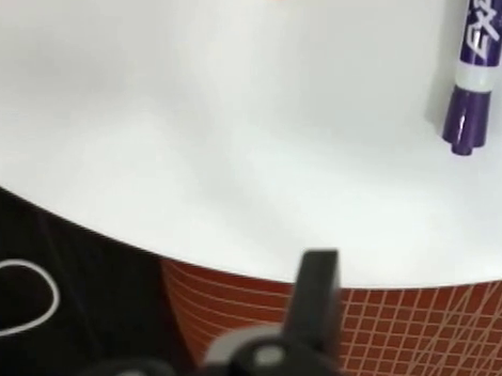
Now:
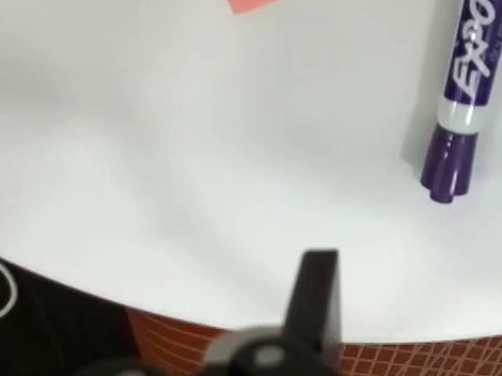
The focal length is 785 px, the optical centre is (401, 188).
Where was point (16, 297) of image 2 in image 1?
[58, 301]
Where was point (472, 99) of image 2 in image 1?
[485, 61]
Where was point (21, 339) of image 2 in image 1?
[63, 340]
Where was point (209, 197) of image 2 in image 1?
[256, 161]
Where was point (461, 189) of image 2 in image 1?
[479, 142]
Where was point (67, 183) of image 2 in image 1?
[133, 154]
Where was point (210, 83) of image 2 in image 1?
[254, 60]
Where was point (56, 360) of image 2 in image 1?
[97, 360]
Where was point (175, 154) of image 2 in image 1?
[225, 124]
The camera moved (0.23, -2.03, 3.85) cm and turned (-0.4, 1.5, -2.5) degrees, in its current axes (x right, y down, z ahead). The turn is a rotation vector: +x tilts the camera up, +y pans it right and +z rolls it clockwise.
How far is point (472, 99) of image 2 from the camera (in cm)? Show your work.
In image 1: (485, 61)
Lens distortion: small
With the camera's turn undone = (485, 61) rotated by (0.4, -1.5, 2.5) degrees = (470, 59)
Parallax in y = 59 − 99 = -40 px
Pixels from centre = 59 − 188 = -129 px
Depth = (focal length × move down − pixels from centre × move ahead) ÷ parallax = (785 × (-2.03) − (-129) × 3.85) ÷ (-40) = (-1593.55 − (-496.65)) ÷ (-40) = -1096.9 ÷ (-40) = 27.4 cm
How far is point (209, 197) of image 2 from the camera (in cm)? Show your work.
In image 1: (256, 161)
Lens distortion: small
With the camera's turn undone = (256, 161) rotated by (0.4, -1.5, 2.5) degrees = (236, 149)
Parallax in y = 149 − 197 = -48 px
Pixels from centre = 149 − 188 = -39 px
Depth = (focal length × move down − pixels from centre × move ahead) ÷ parallax = (785 × (-2.03) − (-39) × 3.85) ÷ (-48) = (-1593.55 − (-150.15)) ÷ (-48) = -1443.4 ÷ (-48) = 30.1 cm
